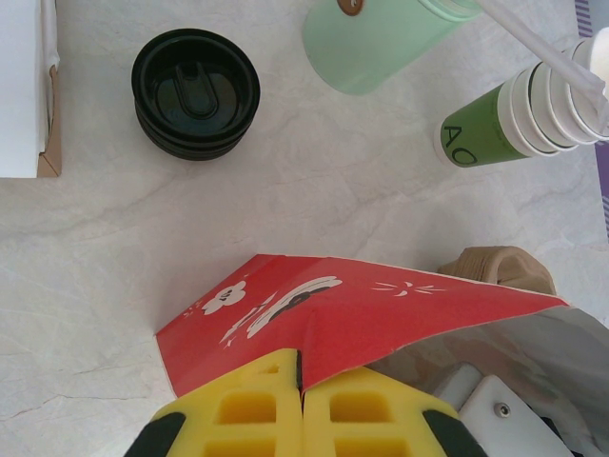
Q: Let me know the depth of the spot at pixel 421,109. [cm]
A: 44 centimetres
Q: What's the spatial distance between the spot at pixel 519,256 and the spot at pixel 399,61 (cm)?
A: 22 centimetres
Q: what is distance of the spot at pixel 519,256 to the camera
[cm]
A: 36 centimetres
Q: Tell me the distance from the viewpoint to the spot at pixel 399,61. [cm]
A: 33 centimetres
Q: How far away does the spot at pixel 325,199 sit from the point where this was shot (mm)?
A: 371 millimetres
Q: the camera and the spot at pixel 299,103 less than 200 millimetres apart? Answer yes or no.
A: No
